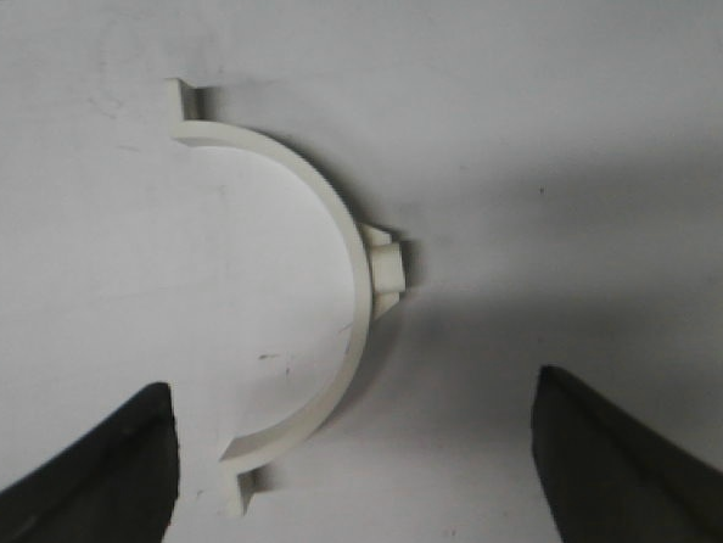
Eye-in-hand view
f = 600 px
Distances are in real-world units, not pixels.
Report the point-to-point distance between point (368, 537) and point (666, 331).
about 14 cm
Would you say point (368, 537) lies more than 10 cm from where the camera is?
yes
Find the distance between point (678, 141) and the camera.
about 22 cm
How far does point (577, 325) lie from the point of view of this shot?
about 23 cm
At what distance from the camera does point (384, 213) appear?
about 23 cm
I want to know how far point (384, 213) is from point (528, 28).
about 9 cm
